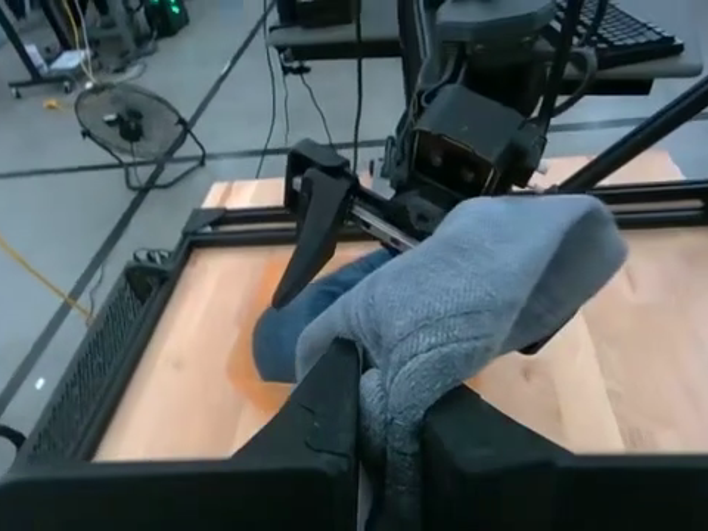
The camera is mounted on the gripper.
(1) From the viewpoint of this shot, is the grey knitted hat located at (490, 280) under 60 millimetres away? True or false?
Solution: False
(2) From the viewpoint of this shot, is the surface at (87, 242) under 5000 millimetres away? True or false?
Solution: True
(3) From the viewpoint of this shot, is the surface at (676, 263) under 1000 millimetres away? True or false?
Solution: True
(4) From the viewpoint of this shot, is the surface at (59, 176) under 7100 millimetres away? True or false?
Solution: True
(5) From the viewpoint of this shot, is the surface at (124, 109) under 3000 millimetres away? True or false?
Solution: True
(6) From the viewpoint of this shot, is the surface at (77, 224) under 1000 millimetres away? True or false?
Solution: False
